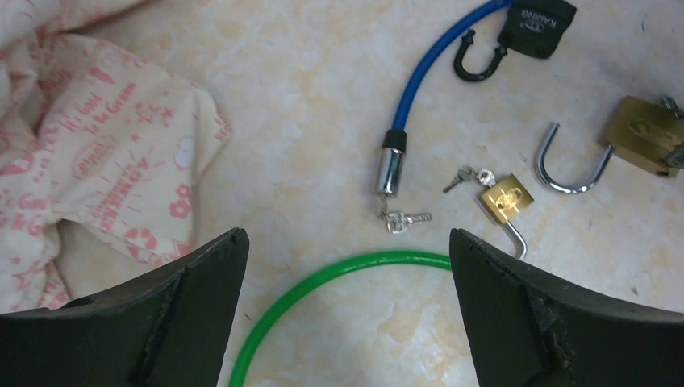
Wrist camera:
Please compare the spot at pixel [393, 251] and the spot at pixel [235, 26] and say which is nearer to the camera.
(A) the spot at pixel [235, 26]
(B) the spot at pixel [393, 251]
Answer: (B)
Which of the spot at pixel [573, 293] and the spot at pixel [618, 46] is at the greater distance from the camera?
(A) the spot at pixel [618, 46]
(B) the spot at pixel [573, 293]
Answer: (A)
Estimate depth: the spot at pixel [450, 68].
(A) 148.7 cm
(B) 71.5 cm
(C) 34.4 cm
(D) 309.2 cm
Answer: (C)
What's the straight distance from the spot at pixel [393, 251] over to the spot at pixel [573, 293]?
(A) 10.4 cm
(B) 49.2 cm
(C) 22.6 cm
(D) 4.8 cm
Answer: (C)
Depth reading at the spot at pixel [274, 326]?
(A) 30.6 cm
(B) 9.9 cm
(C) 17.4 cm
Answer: (A)
